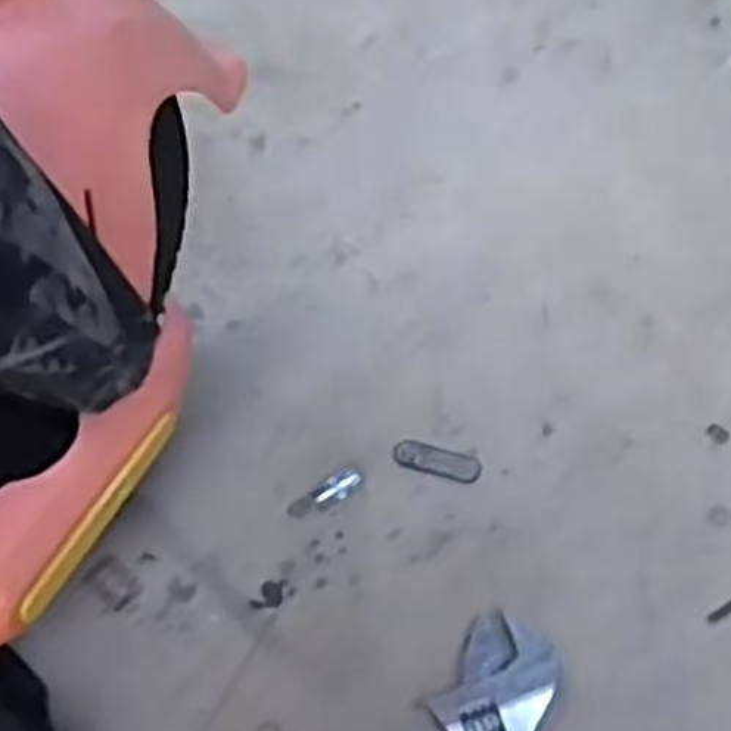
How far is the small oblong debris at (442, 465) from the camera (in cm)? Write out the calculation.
Opposite edges: (391, 452), (482, 473)
Real span: about 7.3 cm
Apparent span = sqrt((482 - 391)^2 + (473 - 452)^2) = 93 px
Focal length: about 1130 px
Distance = focal length * real span / apparent span = 1130 * 7.3 / 93 = 88.7 cm
